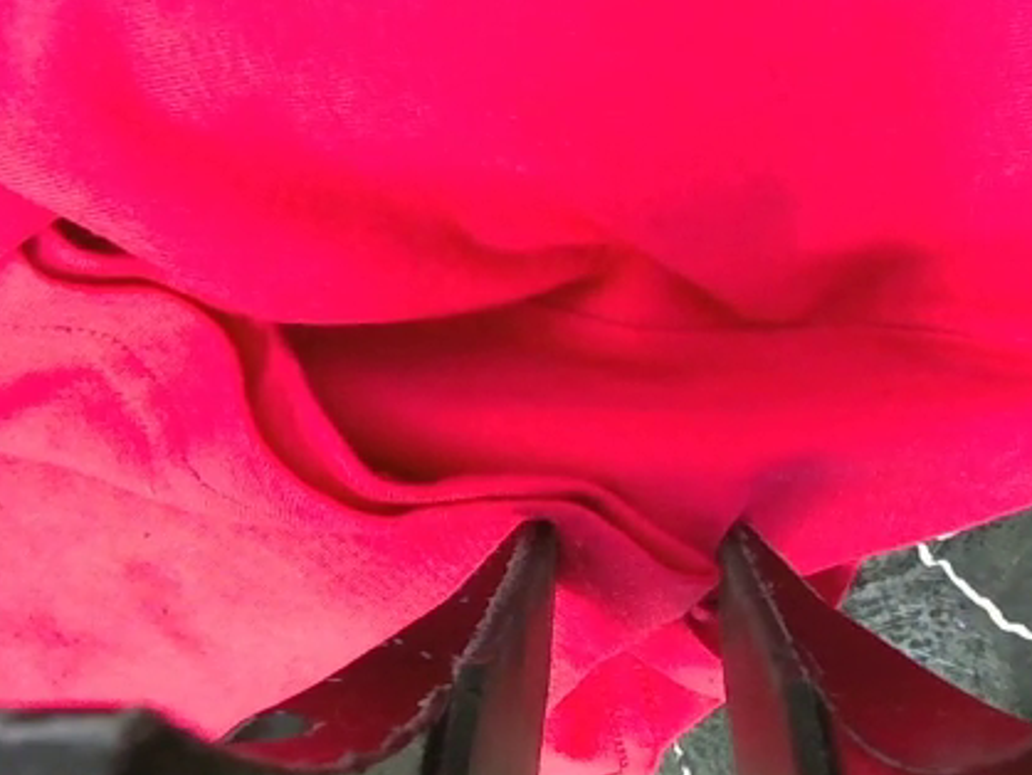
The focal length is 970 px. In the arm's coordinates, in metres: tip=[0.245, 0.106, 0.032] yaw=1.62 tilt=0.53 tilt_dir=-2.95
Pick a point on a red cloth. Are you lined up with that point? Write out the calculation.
Red cloth: pixel (638, 183)
Spot straight below the gripper: (635, 537)
Offset right in the image ≈ 0.002 m
Offset up in the image ≈ 0.055 m
Image right, in the arm's axes = (cos(yaw), sin(yaw)) = (cos(1.62), sin(1.62)) = (-0.049, 0.999)
Image up, in the arm's axes = (-sin(yaw), cos(yaw)) = (-0.999, -0.049)
Move = offset right × image right + offset up × image up = 0.002 × (-0.049, 0.999) + 0.055 × (-0.999, -0.049) = (-0.055, -0.001) m
Goal = tip + move = (0.245, 0.106) + (-0.055, -0.001) = (0.190, 0.105) m
Length of the move = √((-0.055)² + (-0.001)²) = 0.055 m
Lined up (within 0.02 m)? 0.055 ≥ 0.02, so no
